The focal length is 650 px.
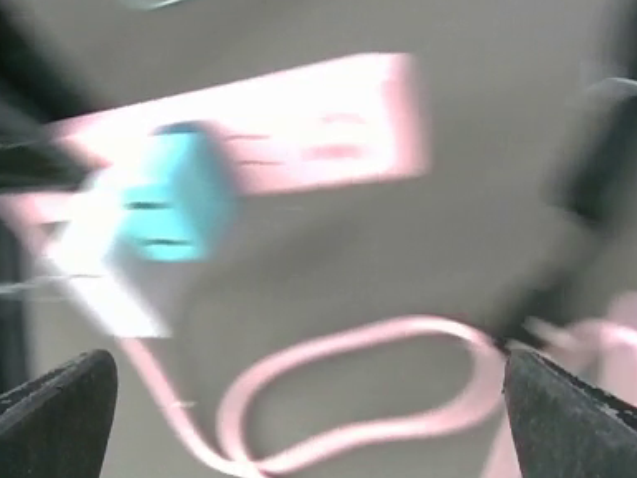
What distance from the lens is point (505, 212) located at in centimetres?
36.5

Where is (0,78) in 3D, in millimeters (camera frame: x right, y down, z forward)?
(-156, -78, 323)

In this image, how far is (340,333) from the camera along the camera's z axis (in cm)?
37.9

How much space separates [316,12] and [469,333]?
0.275 meters

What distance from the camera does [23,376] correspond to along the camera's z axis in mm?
482

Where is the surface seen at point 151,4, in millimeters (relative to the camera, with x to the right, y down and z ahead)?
(-147, -205, 582)

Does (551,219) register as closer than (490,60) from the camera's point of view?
Yes

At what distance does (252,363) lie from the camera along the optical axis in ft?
1.301

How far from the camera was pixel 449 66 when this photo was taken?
1.377 ft

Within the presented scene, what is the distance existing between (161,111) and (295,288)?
0.160 meters

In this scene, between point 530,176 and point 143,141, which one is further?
point 530,176

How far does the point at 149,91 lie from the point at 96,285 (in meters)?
0.309

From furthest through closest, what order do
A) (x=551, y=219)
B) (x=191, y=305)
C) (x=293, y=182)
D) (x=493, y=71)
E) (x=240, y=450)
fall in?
1. (x=191, y=305)
2. (x=493, y=71)
3. (x=240, y=450)
4. (x=551, y=219)
5. (x=293, y=182)

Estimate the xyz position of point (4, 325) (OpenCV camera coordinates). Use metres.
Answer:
(-0.250, 0.069, 0.512)

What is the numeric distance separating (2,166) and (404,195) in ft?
0.722

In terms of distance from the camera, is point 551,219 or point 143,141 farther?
point 551,219

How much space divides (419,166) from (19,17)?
0.229 metres

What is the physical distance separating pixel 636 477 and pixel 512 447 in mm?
246

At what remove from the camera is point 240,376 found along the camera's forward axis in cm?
39.6

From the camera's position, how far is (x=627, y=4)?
38.1cm

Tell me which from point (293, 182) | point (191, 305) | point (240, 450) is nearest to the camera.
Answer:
point (293, 182)

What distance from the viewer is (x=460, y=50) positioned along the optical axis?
1.381 feet

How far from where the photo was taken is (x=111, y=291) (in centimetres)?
26.7
